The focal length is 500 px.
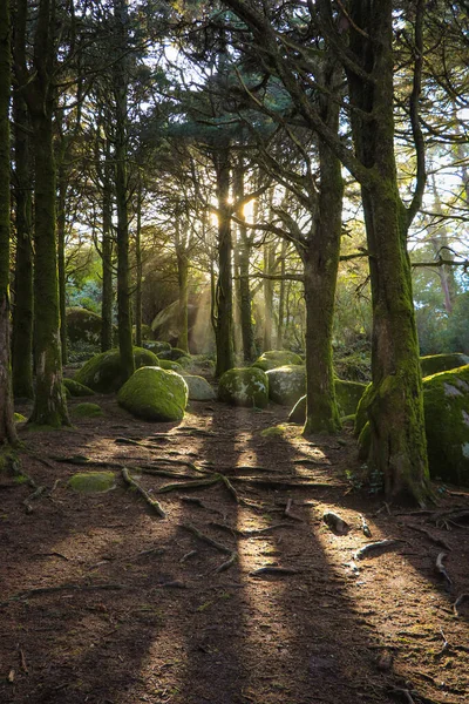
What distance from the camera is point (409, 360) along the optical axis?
5.47 meters

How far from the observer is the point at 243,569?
3.74 meters

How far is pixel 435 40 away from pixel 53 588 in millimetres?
8944

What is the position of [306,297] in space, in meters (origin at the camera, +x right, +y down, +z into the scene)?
(1.30, -0.98, 9.04)

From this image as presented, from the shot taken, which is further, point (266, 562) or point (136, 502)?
point (136, 502)

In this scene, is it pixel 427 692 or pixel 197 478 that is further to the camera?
pixel 197 478

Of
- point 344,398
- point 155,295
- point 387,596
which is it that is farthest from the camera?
point 155,295

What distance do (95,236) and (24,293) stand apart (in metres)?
4.15

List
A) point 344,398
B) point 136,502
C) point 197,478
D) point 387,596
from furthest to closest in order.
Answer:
point 344,398, point 197,478, point 136,502, point 387,596

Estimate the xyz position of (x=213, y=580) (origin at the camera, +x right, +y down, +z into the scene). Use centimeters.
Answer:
(-14, 159, 350)

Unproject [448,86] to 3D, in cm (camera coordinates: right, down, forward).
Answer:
(289, -358, 679)

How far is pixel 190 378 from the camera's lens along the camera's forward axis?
1417 cm

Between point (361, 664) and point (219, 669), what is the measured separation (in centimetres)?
72

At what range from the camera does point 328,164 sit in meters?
8.92

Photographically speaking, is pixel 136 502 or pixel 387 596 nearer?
pixel 387 596

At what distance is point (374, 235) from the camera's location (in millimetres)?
5773

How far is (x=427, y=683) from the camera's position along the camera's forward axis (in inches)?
94.6

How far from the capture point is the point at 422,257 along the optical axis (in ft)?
151

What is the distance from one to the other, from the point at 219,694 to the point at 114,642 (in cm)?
65

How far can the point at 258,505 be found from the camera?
545 cm

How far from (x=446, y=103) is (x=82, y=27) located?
7.05m

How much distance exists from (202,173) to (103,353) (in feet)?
20.3

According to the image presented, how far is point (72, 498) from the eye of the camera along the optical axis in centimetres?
512
